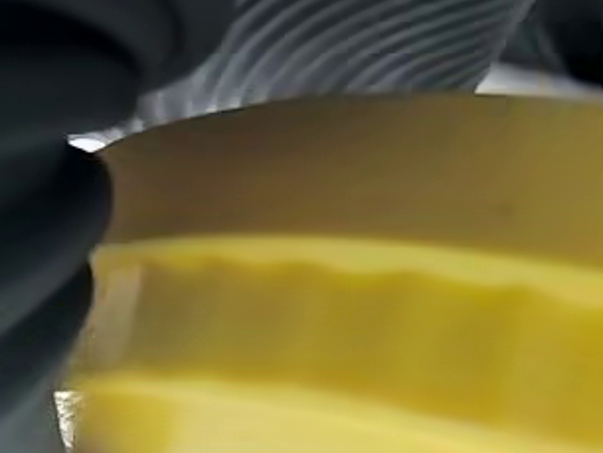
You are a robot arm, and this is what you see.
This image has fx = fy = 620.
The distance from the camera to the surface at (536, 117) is 8.1 centimeters.
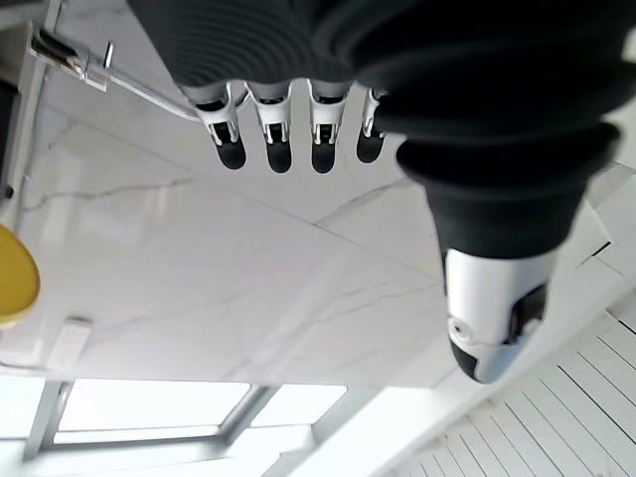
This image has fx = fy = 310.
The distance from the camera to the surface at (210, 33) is 6.7 centimeters.
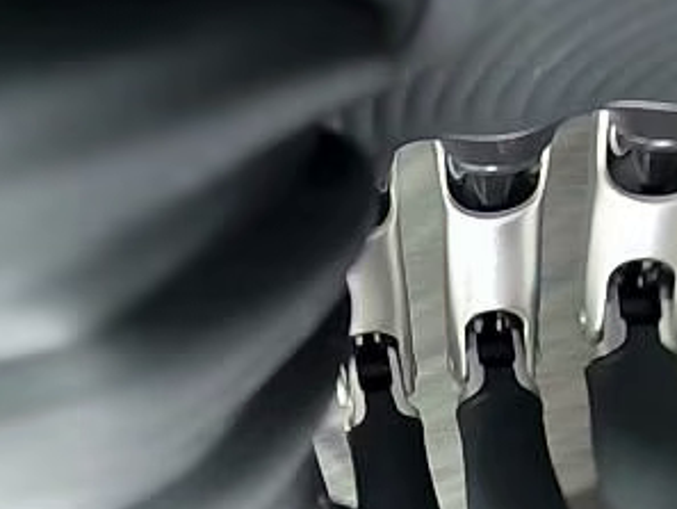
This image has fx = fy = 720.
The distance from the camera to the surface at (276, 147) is 6.7 centimeters.
